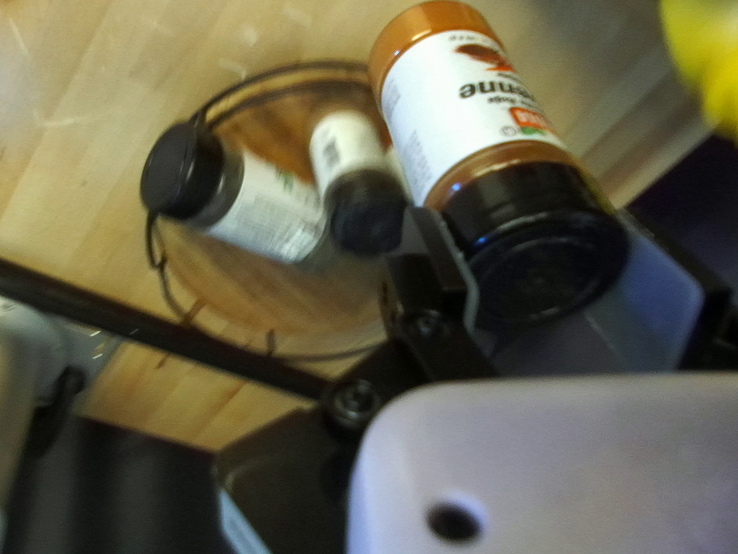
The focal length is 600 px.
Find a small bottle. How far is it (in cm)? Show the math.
Position in the image: (494, 173)
Endpoints: (414, 201), (551, 127)
Span in pixels = sqrt((551 - 414)^2 + (201 - 127)^2) = 156 px
Actual span ≈ 4.3 cm
Depth = focal length * actual span / span in pixels = 600 * 4.3 / 156 = 16.5 cm
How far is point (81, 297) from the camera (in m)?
0.48
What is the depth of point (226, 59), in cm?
37.8
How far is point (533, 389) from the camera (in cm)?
7.9
